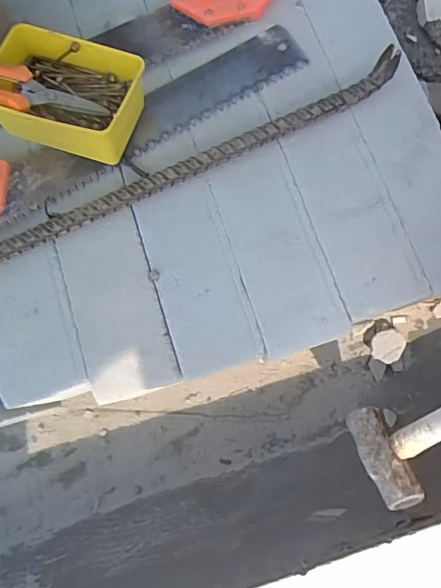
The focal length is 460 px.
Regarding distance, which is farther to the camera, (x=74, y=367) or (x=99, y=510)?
(x=99, y=510)

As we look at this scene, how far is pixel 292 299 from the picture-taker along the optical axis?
1.738 ft

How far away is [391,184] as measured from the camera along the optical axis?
0.551m

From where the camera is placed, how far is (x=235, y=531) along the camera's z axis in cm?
62.1

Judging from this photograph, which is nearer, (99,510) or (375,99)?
(375,99)

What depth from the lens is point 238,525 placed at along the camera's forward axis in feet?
2.065

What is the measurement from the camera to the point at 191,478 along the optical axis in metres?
0.680

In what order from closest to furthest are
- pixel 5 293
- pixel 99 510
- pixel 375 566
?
pixel 375 566
pixel 5 293
pixel 99 510

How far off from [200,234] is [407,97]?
30.4 centimetres

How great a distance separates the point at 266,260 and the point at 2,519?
1.720 feet

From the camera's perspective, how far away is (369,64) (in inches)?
22.02

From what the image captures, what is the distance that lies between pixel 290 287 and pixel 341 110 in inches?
9.05

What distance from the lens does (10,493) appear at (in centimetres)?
68.6

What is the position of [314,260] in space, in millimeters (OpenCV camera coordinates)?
(110, -41, 536)

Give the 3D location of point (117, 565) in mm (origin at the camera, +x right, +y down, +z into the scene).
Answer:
(-132, 346, 624)

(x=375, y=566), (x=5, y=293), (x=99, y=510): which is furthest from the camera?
(x=99, y=510)

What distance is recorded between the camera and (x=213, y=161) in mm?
539

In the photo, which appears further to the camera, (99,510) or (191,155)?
(99,510)

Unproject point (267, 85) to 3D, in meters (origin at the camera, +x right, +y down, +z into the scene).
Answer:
(0.060, -0.267, 0.568)

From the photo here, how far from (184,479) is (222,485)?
5.5cm

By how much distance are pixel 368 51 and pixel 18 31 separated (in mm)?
418

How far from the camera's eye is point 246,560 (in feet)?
1.756

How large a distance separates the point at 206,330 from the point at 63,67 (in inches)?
13.97
